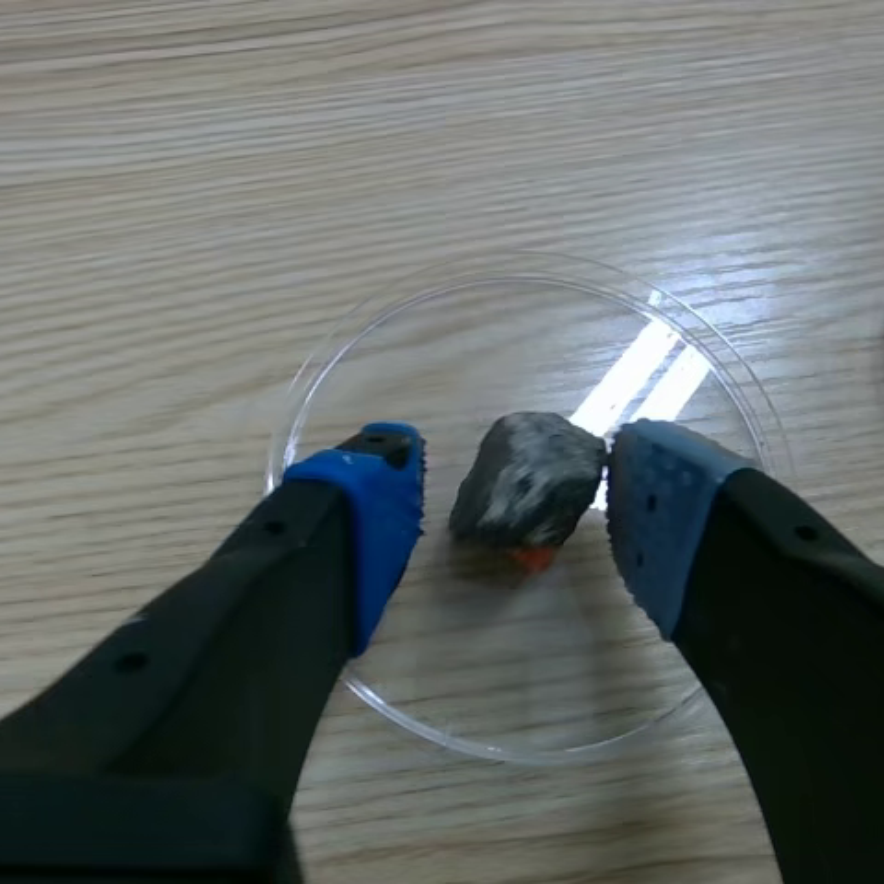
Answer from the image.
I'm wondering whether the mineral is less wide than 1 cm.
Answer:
no
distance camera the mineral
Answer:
12.5 cm
